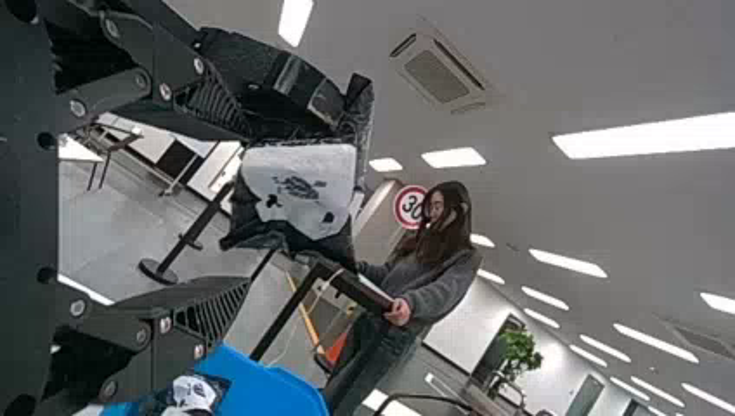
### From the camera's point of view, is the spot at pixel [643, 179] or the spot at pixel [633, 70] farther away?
spot at pixel [643, 179]

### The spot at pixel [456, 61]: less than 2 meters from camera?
no

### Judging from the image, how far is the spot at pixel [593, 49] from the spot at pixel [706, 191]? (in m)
1.35

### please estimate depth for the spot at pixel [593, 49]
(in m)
2.14

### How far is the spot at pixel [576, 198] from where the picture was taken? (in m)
3.56

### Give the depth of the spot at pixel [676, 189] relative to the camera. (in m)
2.69

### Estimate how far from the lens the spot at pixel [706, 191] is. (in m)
2.54

